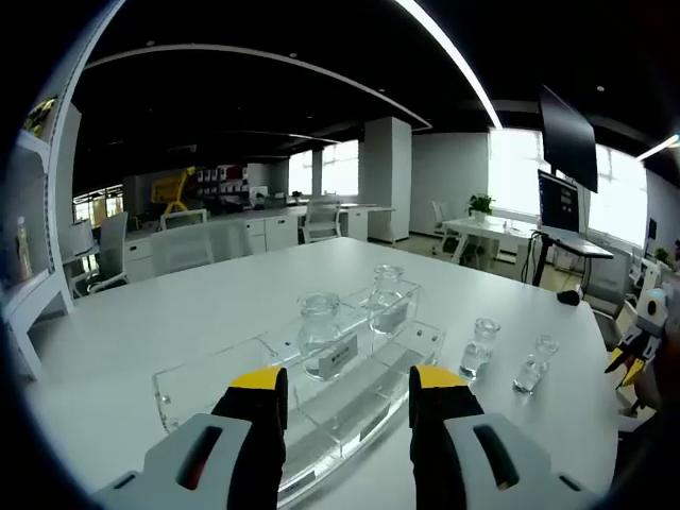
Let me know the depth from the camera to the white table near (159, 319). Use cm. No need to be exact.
37 centimetres
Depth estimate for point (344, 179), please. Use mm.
5185 millimetres
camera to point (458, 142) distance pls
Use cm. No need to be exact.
399 centimetres
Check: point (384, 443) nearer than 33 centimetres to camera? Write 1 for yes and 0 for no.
1
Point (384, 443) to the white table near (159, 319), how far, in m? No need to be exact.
0.52 metres
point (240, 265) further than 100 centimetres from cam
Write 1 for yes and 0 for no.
0
